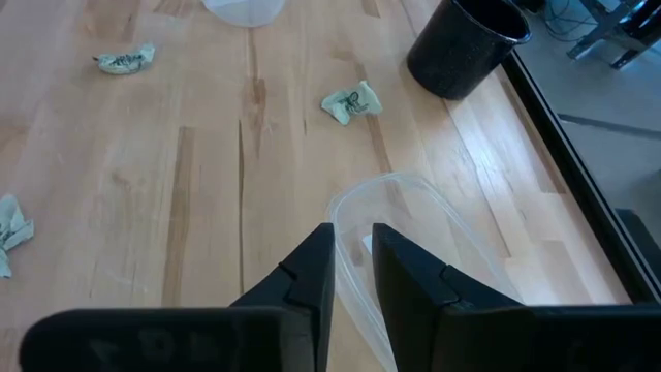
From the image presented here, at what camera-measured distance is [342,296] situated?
0.225 meters

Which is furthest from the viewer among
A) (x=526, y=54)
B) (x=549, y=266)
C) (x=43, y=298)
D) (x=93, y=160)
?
(x=526, y=54)

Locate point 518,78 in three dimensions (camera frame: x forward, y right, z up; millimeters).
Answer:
(445, 253, 142)

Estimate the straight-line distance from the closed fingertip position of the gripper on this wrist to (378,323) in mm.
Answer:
136

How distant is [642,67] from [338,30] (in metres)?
4.286

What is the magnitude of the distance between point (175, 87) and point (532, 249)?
34.0cm

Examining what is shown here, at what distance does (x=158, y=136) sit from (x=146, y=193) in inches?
1.83

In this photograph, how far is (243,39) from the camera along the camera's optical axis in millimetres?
322

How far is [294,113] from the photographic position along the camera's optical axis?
0.296 m

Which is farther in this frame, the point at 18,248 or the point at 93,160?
the point at 93,160

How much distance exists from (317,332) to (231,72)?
0.277 m

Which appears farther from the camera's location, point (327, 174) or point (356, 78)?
point (356, 78)

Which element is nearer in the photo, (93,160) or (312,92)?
(93,160)

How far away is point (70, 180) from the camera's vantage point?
20.6 centimetres

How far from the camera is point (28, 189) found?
0.641 feet

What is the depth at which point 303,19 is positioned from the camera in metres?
0.371

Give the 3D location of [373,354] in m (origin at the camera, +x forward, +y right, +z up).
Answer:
(0.212, 0.028, -0.107)

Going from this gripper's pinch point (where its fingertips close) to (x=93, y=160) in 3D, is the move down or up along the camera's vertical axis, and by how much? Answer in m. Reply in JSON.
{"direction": "up", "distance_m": 0.034}

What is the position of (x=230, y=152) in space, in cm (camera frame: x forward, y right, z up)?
(25.4, -7.4, 2.4)

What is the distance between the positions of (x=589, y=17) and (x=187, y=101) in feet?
12.371

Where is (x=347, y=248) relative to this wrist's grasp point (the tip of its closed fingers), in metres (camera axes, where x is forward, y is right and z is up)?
(0.135, 0.003, -0.028)

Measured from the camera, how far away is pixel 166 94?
0.858 ft

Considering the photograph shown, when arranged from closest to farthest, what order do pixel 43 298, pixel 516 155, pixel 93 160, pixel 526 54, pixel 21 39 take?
pixel 43 298 < pixel 93 160 < pixel 21 39 < pixel 516 155 < pixel 526 54

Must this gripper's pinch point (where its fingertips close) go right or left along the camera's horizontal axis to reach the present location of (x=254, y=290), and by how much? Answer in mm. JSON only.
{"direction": "left", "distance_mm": 25}

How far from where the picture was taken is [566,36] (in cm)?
296.7

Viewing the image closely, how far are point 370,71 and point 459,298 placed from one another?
13.15 inches

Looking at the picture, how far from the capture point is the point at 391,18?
1.435 feet
